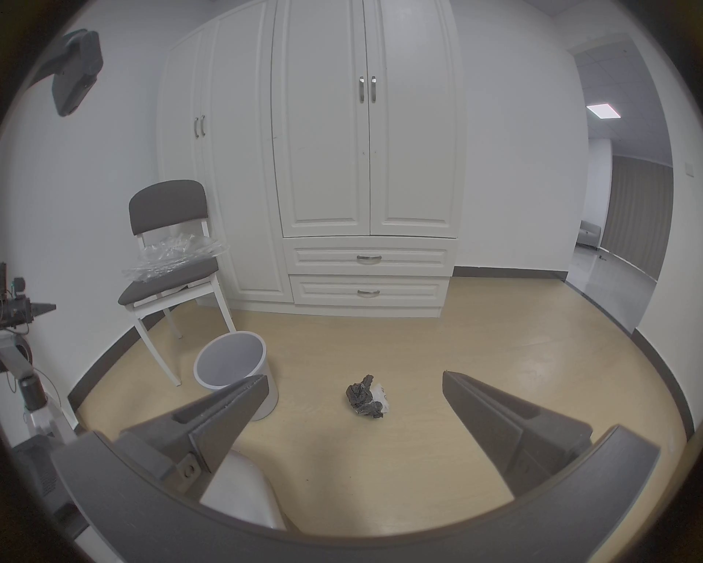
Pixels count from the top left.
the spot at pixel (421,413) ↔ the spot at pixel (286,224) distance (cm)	91
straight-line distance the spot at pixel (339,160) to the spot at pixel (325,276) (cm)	52
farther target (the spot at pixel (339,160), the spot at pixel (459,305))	spot at pixel (459,305)
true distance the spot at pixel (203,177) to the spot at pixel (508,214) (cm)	203
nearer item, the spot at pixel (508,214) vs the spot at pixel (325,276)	spot at pixel (325,276)
